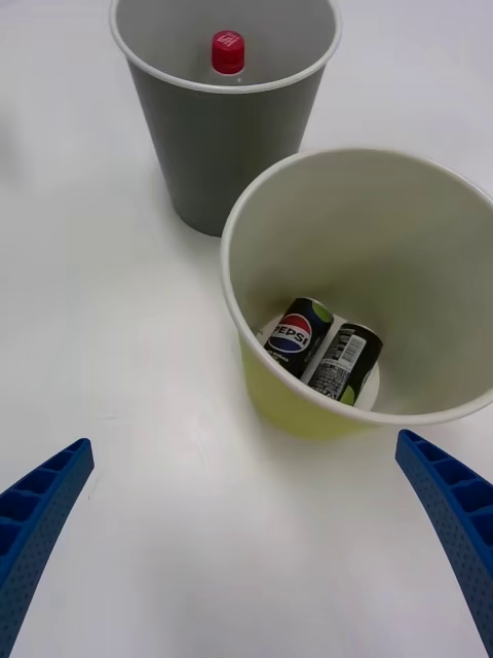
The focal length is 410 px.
> Please determine how far apart the gray bin at pixel <195, 154> and the cap at pixel <228, 50> are.
A. 9.3 centimeters B. 14.5 centimeters C. 3.9 centimeters D. 6.0 centimeters
A
> I need the width of the cap at pixel <228, 50>.
A. 4.2 centimeters B. 6.1 centimeters C. 2.9 centimeters D. 8.8 centimeters
C
> Looking at this photo, what's the depth of the can at pixel <347, 364>?
A. 39.4 centimeters B. 75.6 centimeters
A
